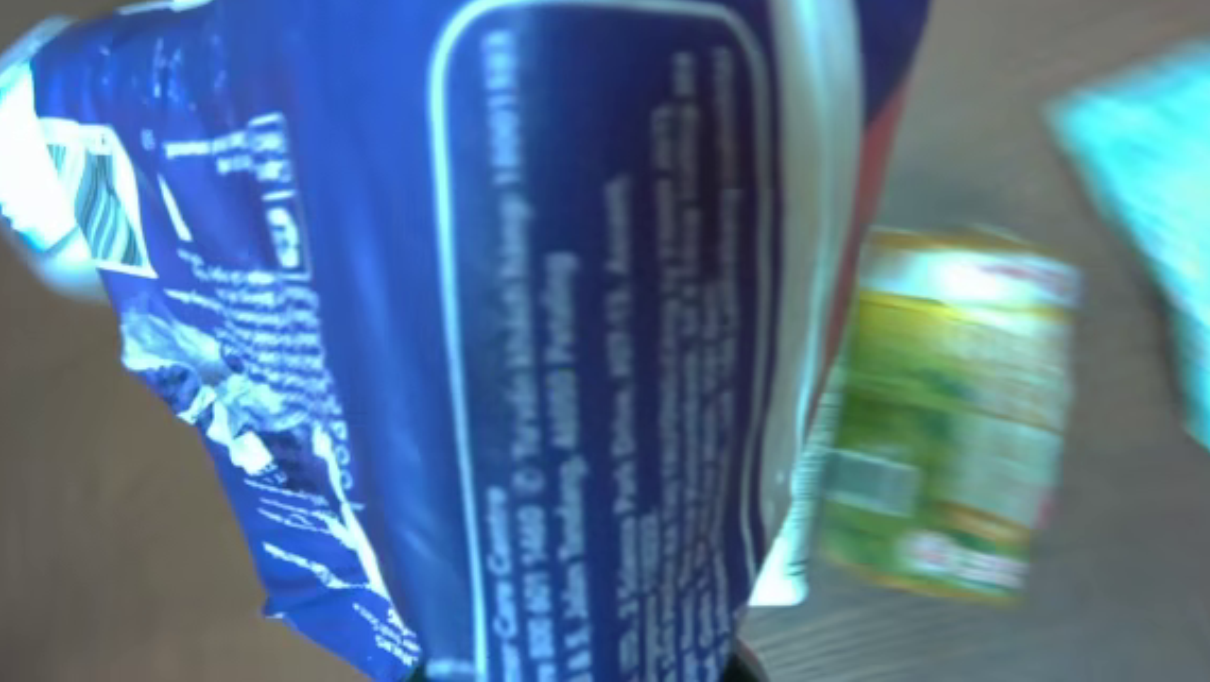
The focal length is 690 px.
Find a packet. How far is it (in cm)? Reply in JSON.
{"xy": [943, 470], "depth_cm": 23.2}
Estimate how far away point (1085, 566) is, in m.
0.257
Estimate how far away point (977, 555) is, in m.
0.225
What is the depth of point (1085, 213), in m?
0.261
